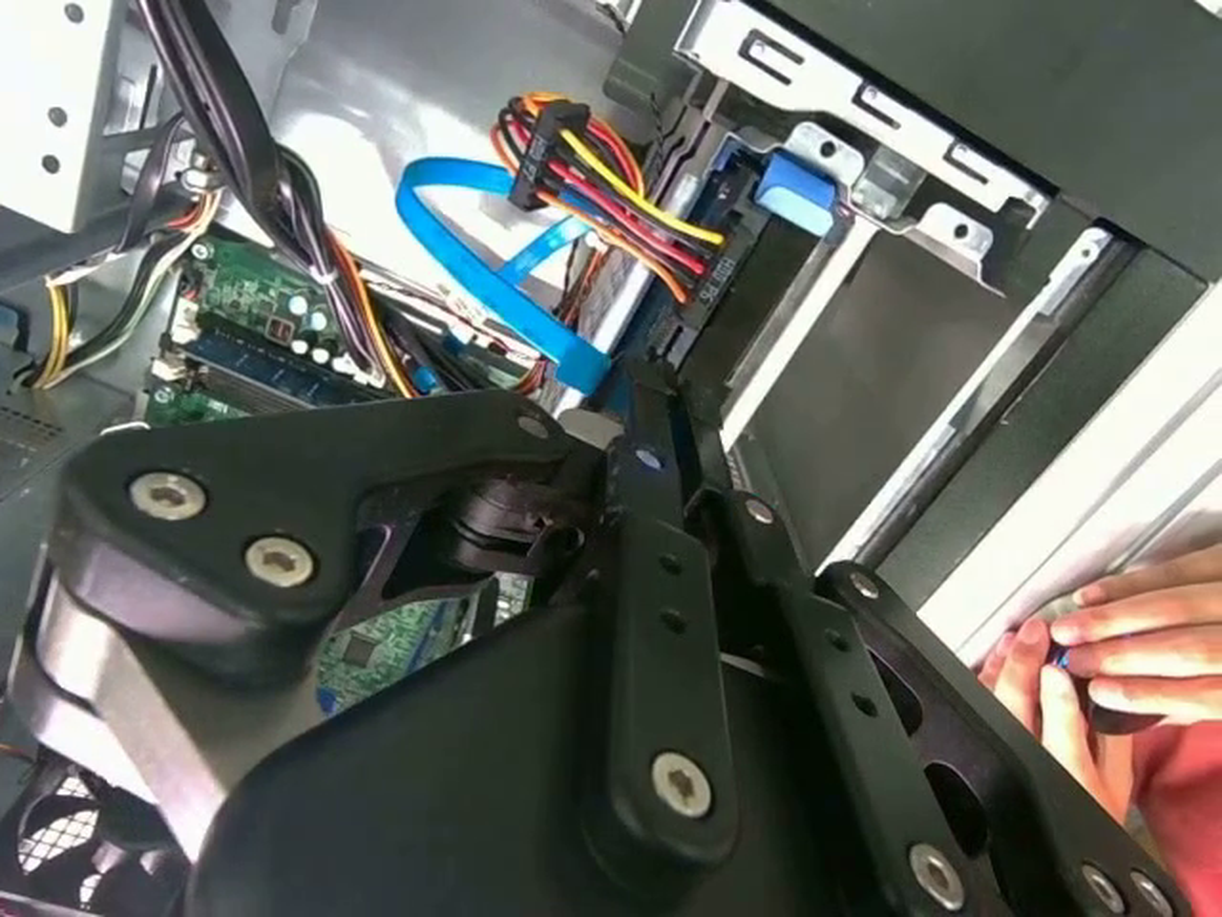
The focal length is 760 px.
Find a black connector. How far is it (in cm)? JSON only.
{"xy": [562, 115], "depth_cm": 16.5}
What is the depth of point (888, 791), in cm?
7.1
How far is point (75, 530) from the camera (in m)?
0.06
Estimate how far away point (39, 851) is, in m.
0.31
